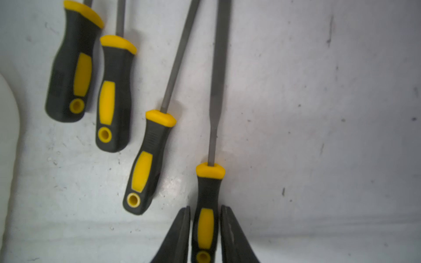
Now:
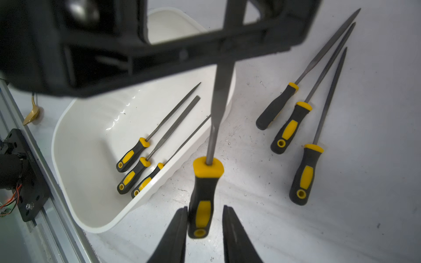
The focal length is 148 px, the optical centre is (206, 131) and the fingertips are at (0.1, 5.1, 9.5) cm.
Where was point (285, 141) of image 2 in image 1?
[109, 128]
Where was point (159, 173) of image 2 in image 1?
out of view
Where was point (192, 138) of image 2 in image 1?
out of view
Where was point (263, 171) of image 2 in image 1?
[118, 184]
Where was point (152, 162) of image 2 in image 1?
out of view
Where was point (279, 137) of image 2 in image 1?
[99, 124]
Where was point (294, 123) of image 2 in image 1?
[108, 86]
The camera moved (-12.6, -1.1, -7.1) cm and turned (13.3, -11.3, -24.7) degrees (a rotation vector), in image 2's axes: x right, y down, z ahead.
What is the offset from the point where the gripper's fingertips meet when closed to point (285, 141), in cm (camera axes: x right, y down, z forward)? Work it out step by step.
In image 1: (109, 128)
Lens distortion: small
Corrected for the turn = (109, 128) rotated by (-13.3, 11.3, 24.7) degrees = (148, 130)
Disparity in x = 148 - 285 = -137 px
Pixels from centre = 148 - 206 = -58 px
Depth = (focal length * move right - pixels from centre * move ahead) / disparity = (148 * (-12.6) - (-58) * (-7.1)) / (-137) = (-1864.8 - 411.8) / (-137) = -2276.6 / (-137) = 16.6 cm
Right of the camera ≈ 9.0 cm
Down from the camera ≈ 1.0 cm
Offset = (right, down, depth) - fingertips = (9.0, 1.0, 16.6) - (0.1, 5.1, 9.5) = (8.9, -4.1, 7.1) cm
Between the fingers? no
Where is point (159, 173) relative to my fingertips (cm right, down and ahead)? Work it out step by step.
In image 1: out of view, so can't triangulate
Depth by eye ≈ 14.6 cm
Right of the camera ≈ -4.6 cm
Down from the camera ≈ 3.9 cm
Offset = (right, down, depth) - fingertips = (-4.6, 3.9, 14.6) - (0.1, 5.1, 9.5) = (-4.7, -1.2, 5.1) cm
Between the fingers? no
